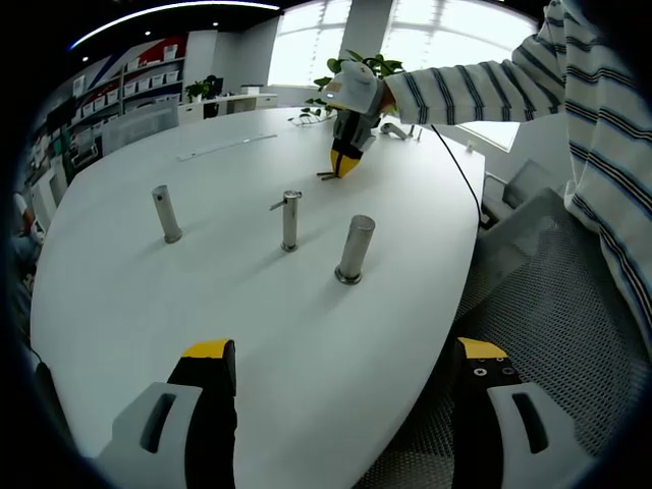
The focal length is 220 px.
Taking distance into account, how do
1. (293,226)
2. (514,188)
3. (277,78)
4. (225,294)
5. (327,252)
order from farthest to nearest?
(277,78) > (514,188) > (327,252) > (293,226) > (225,294)

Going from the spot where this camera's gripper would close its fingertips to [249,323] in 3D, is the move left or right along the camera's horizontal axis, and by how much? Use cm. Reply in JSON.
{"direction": "left", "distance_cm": 7.6}

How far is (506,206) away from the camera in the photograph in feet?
4.707

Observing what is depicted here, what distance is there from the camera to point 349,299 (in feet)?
0.621

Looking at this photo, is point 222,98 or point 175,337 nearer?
point 175,337

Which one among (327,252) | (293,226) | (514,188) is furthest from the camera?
(514,188)

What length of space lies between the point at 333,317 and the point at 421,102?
314mm

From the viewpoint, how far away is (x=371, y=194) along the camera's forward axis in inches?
13.75

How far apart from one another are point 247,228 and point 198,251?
0.210 ft

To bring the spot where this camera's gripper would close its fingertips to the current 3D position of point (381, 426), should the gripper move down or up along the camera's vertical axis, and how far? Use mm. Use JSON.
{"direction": "down", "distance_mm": 64}

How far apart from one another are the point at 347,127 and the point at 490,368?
0.360 meters

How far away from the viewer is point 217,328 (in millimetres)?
142

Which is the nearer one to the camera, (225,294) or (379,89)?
(225,294)

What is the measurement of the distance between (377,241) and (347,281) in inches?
3.08

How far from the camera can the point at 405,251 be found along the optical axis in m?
0.254

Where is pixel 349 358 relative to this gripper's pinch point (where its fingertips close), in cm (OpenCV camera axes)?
(0.3, 2.4, 3.3)

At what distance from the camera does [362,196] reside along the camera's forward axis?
336 mm

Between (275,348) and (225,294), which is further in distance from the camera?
(225,294)

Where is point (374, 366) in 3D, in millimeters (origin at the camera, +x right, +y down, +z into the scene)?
(26, 89, 145)

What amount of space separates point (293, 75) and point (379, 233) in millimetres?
3780

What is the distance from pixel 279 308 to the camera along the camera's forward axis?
169mm

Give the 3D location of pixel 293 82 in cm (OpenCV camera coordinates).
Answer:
(-77.4, -275.5, 270.9)

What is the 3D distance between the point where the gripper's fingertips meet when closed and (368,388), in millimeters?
48

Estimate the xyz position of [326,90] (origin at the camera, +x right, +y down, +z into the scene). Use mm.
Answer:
(-20, -221, 240)

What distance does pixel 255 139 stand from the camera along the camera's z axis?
503 millimetres

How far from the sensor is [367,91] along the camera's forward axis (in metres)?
0.231

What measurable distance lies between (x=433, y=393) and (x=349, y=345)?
85 mm
